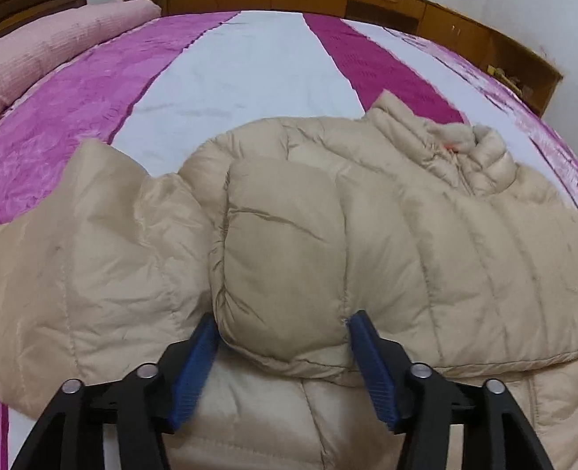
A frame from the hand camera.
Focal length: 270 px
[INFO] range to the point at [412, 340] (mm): 103
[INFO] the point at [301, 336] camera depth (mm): 94
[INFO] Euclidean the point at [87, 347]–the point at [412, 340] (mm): 134
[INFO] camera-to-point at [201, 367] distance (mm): 85
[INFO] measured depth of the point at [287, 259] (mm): 101
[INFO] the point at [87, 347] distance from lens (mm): 77
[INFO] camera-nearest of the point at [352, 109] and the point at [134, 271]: point at [134, 271]
